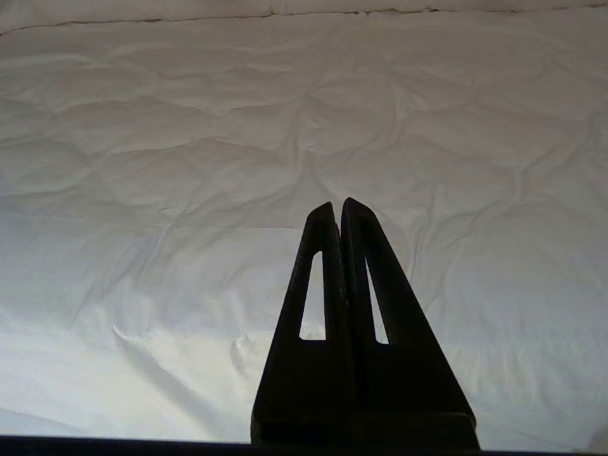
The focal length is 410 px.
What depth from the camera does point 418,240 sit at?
0.468 m

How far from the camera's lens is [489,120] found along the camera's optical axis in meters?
0.664

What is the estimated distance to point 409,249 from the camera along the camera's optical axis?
18.04 inches

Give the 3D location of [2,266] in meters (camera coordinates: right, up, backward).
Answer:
(-0.340, -0.044, -0.457)

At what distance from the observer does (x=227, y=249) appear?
461mm

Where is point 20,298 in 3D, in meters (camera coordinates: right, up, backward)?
(-0.304, -0.076, -0.434)

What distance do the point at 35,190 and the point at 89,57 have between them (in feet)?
1.552

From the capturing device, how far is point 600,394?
0.386 m

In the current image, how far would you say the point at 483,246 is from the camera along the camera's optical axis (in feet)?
1.508

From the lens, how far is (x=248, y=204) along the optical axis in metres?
0.514

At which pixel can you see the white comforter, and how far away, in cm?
(149, 190), 54.3 cm

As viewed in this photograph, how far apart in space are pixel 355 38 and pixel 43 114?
0.664 meters

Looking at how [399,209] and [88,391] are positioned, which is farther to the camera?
[399,209]

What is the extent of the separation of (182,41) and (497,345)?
909 mm

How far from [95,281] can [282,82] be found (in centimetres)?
51.6

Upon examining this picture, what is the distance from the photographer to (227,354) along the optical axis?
40.3cm

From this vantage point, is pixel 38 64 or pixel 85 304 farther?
pixel 38 64

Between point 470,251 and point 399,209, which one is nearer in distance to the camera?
point 470,251
